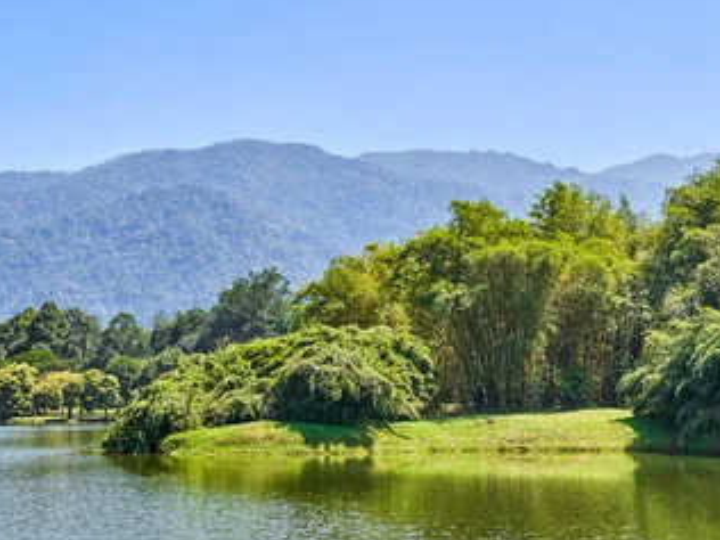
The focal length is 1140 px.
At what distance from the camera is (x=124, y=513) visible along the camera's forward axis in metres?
33.0

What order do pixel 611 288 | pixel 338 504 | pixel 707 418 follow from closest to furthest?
1. pixel 338 504
2. pixel 707 418
3. pixel 611 288

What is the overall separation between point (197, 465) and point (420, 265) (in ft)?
71.7

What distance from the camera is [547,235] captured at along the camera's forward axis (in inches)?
2782

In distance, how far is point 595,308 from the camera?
64701 mm

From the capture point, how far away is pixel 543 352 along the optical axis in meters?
65.9

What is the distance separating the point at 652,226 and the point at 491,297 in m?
18.2

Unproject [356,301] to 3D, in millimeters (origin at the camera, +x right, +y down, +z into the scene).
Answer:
(-220, 2085, 74373)

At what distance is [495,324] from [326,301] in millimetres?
15811

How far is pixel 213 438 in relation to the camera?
181 feet

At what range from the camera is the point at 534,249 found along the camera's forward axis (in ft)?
200

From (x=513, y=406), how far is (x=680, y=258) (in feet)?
40.9

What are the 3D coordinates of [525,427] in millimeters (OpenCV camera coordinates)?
(8094, 7708, 55882)

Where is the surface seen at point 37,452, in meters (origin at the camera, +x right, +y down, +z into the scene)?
(-18.08, 10.23, 64.18)

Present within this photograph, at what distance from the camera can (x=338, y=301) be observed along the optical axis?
75195mm

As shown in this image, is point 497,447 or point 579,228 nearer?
point 497,447

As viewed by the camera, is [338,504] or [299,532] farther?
[338,504]

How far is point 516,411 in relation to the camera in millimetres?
63658

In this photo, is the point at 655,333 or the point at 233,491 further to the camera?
the point at 655,333

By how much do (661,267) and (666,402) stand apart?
13.7 m

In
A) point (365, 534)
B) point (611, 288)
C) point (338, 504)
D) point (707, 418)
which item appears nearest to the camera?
point (365, 534)

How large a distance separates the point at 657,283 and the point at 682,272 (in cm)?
186

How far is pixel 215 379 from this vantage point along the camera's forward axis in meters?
62.0
